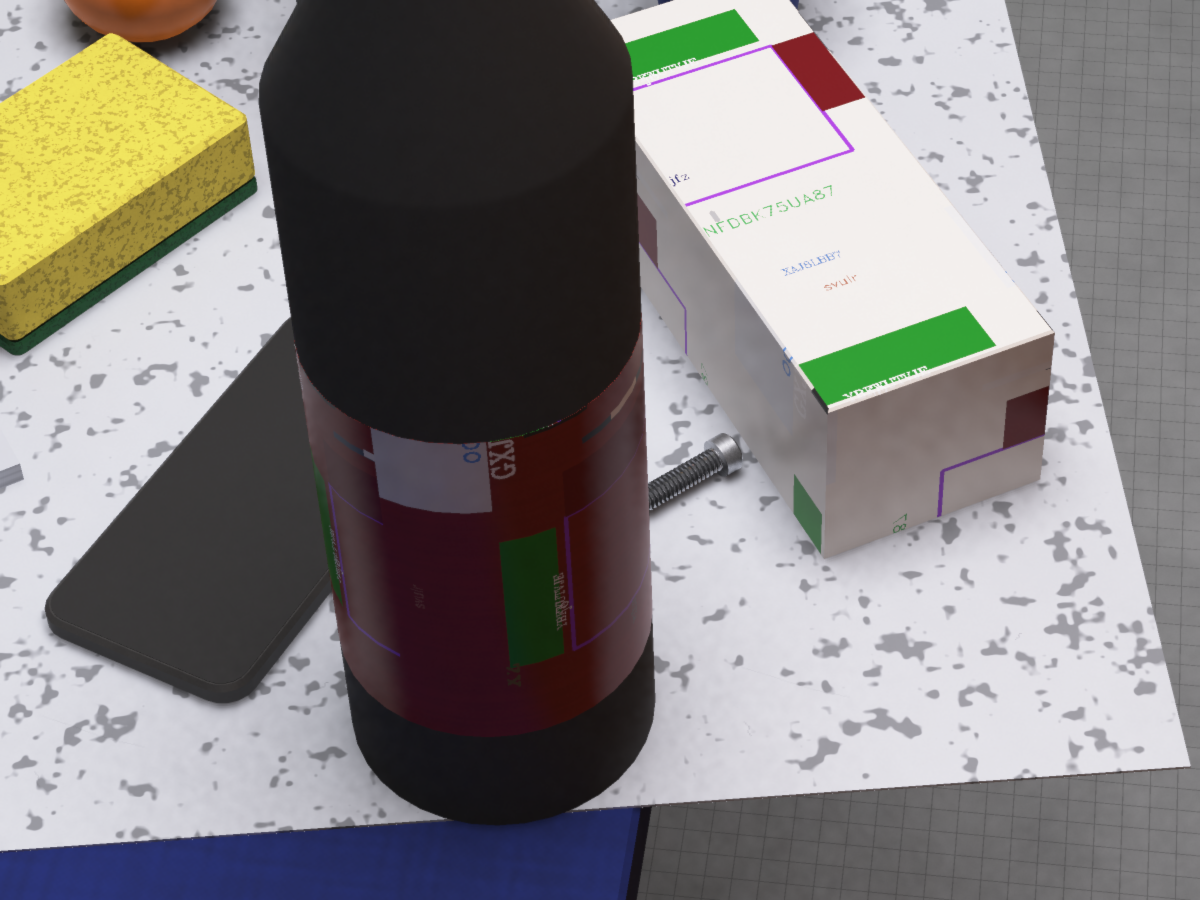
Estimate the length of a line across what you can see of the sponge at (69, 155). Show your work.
Real size ≈ 7.6 cm
Edge pixels: (23, 88), (147, 266)
Apparent size = √((147 − 23)² + (266 − 88)²) = 217 px
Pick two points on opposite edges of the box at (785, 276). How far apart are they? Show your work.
Real size ≈ 9.8 cm
Edge pixels: (682, 346), (931, 178)
Apparent size = √((931 − 682)² + (346 − 178)²) = 300 px
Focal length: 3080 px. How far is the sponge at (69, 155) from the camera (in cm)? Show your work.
Depth = focal length × real size / apparent size = 3080 × 7.6 / 217 = 107.9 cm
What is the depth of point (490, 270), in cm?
70.8
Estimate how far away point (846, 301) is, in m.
0.91
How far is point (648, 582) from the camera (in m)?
0.84
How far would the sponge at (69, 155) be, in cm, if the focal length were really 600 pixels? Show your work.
Depth = focal length × real size / apparent size = 600 × 7.6 / 217 = 21.0 cm
